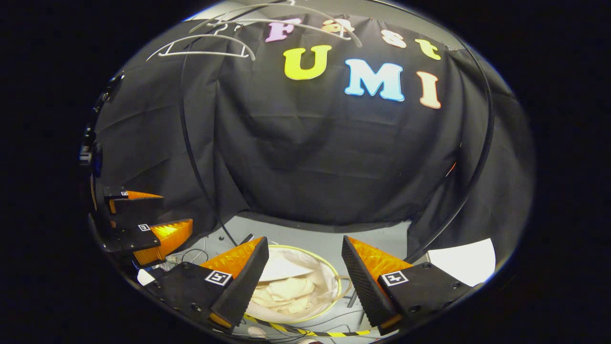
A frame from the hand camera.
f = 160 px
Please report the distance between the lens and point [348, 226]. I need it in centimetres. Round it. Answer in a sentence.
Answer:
Relative to the camera, point [348, 226] sits at a depth of 102 cm.
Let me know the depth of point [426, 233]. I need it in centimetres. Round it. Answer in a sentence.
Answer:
Point [426, 233] appears at a camera distance of 76 cm.
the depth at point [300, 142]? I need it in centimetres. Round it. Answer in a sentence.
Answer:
Measured from the camera, point [300, 142] is 82 cm away.
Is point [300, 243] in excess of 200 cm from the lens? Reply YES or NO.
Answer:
NO.
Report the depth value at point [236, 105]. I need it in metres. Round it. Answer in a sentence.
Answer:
Along the camera's viewing axis, point [236, 105] is 0.78 m out.
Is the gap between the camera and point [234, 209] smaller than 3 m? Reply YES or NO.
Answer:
YES.
